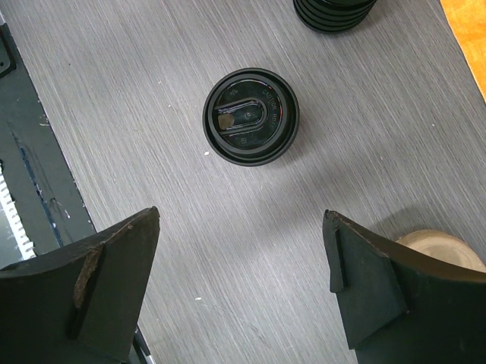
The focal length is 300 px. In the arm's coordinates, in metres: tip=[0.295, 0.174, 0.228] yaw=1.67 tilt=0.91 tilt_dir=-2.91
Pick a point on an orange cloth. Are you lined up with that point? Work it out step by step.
Orange cloth: pixel (465, 14)
Spot straight below the gripper: (272, 201)
Error right in the picture ≈ 0.205 m
Error up in the picture ≈ 0.201 m
Picture right, in the arm's axes = (cos(yaw), sin(yaw)) = (cos(1.67), sin(1.67)) = (-0.099, 0.995)
Picture up, in the arm's axes = (-sin(yaw), cos(yaw)) = (-0.995, -0.099)
Move = error right · picture right + error up · picture up = 0.205 · (-0.099, 0.995) + 0.201 · (-0.995, -0.099) = (-0.220, 0.184) m
New position = tip + move = (0.295, 0.174) + (-0.220, 0.184) = (0.075, 0.358) m
Length of the move = √((-0.220)² + 0.184²) = 0.287 m
Lined up (within 0.02 m)? 0.287 ≥ 0.02, so no
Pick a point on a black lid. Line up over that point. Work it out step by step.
Black lid: pixel (250, 114)
Spot straight below the gripper: (272, 201)
Error right in the picture ≈ -0.011 m
Error up in the picture ≈ 0.080 m
Picture right, in the arm's axes = (cos(yaw), sin(yaw)) = (cos(1.67), sin(1.67)) = (-0.099, 0.995)
Picture up, in the arm's axes = (-sin(yaw), cos(yaw)) = (-0.995, -0.099)
Move = error right · picture right + error up · picture up = -0.011 · (-0.099, 0.995) + 0.080 · (-0.995, -0.099) = (-0.079, -0.019) m
New position = tip + move = (0.295, 0.174) + (-0.079, -0.019) = (0.216, 0.155) m
Length of the move = √((-0.079)² + (-0.019)²) = 0.081 m
Lined up before the move (within 0.02 m)? 0.081 ≥ 0.02, so no
